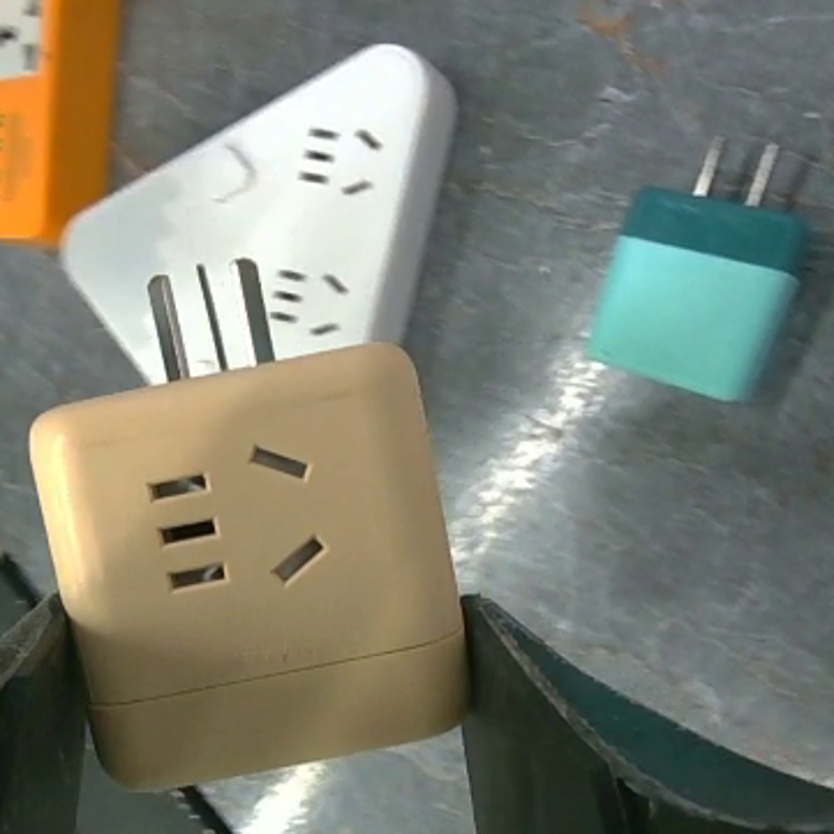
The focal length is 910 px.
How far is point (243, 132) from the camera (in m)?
0.274
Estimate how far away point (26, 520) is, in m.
0.409
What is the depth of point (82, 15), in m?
0.342
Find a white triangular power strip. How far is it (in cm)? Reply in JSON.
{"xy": [276, 199], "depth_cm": 27.1}
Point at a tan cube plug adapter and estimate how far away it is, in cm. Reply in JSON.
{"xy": [241, 539], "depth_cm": 12.4}
